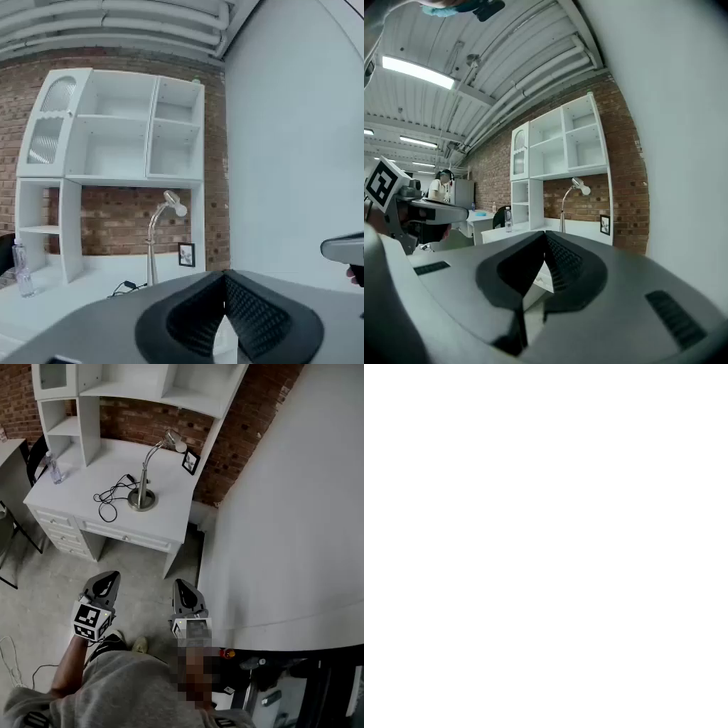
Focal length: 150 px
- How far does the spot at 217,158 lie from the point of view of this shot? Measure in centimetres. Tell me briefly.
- Estimated at 119.8 centimetres.
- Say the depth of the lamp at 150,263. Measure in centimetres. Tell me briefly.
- Roughly 53.7 centimetres.
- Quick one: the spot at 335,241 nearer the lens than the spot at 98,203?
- yes
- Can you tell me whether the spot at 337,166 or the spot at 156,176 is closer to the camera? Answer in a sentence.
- The spot at 337,166 is nearer.
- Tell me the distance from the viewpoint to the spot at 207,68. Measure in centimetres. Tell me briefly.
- Around 134.4 centimetres.
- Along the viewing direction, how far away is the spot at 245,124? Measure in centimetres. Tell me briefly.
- Approximately 100.3 centimetres.
